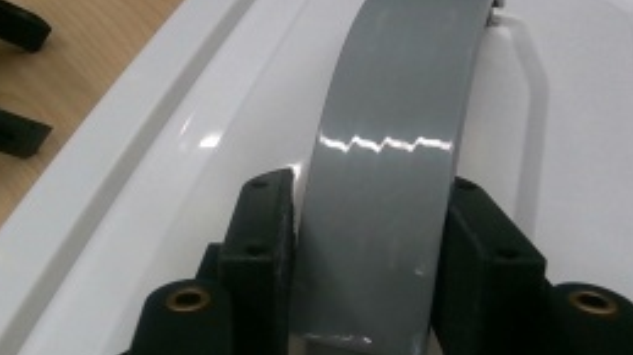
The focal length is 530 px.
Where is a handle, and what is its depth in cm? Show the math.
Pixel: (392, 194)
Endpoints: (308, 177), (445, 205)
Size in pixels = sqrt((445 - 308)^2 + (205 - 177)^2) = 140 px
Actual size ≈ 2.0 cm
Distance from the camera = focal length * actual size / size in pixels = 530 * 2.0 / 140 = 7.6 cm
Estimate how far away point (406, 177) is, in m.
0.075
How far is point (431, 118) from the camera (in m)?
0.077
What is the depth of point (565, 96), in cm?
13.8
